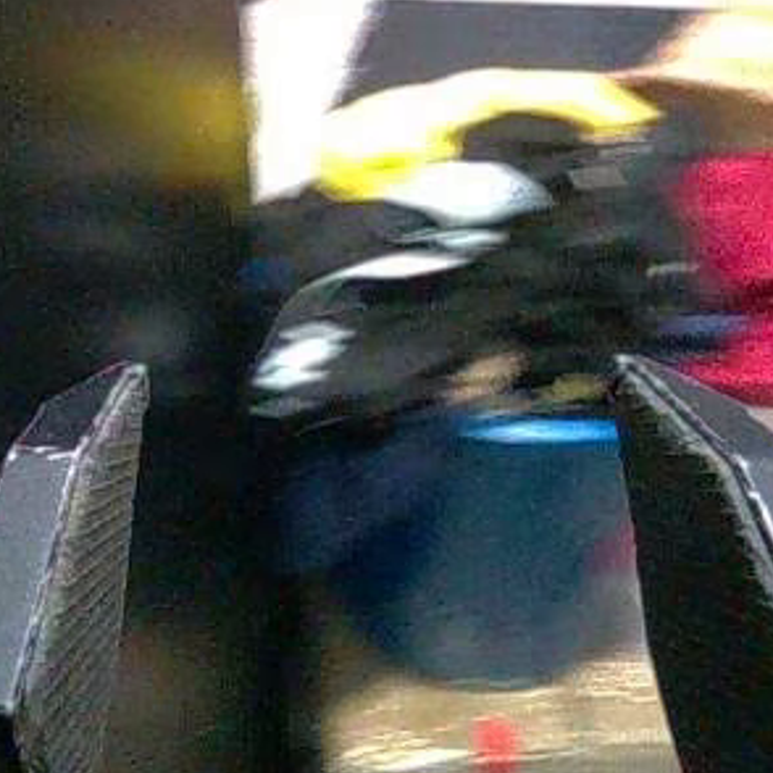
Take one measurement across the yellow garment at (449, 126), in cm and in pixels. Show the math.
Actual span ~ 18.3 cm
Endpoints: (318, 160), (616, 84)
Span in the image = sqrt((616 - 318)**2 + (160 - 84)**2) = 308 px
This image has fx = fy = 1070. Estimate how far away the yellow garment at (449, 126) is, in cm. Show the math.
Depth = focal length * actual span / span in the image = 1070 * 18.3 / 308 = 63.6 cm
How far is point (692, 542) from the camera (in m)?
0.09
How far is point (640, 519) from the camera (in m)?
0.10
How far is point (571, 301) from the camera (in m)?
0.48
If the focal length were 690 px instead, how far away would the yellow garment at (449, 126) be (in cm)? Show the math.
Depth = focal length * actual span / span in the image = 690 * 18.3 / 308 = 41.0 cm
